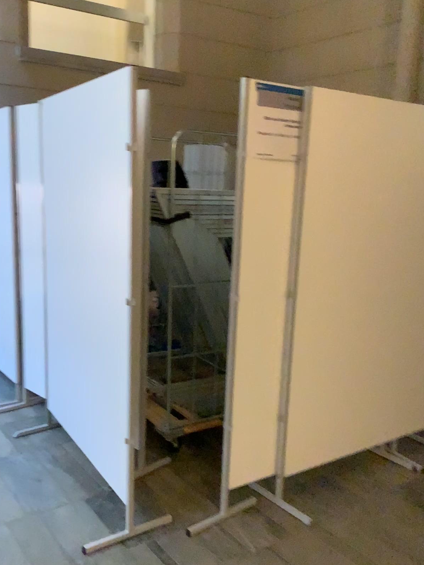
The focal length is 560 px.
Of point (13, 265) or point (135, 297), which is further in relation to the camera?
point (13, 265)

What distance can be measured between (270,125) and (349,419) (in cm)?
160

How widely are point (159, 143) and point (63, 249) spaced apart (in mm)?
734

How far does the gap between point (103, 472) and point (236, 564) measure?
80 cm

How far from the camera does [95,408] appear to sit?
2.68 m

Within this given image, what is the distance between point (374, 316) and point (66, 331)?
162 centimetres

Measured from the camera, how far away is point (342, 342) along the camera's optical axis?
2836mm

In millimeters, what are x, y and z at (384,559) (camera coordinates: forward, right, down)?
(2322, 716, 1151)

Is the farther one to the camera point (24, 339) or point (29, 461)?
point (24, 339)

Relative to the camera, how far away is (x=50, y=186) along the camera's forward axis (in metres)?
3.06

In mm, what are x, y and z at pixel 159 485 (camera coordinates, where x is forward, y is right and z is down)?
(2814, -266, 1025)

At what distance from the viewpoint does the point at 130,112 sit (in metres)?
2.49

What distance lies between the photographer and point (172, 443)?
3.20m

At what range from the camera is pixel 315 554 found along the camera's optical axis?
2.34 m

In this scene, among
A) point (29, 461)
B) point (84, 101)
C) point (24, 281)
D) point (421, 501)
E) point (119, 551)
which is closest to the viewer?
point (119, 551)

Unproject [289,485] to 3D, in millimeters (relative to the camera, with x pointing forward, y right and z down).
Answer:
(2883, 397, 1046)

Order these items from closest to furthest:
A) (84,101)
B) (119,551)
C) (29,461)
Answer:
(119,551), (84,101), (29,461)

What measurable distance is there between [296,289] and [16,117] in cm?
211

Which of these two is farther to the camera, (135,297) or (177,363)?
(177,363)

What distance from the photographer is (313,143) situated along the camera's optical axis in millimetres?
2502

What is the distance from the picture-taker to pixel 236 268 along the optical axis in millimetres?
2440

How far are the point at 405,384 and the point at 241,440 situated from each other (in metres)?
1.17

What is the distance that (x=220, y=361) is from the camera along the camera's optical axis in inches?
130
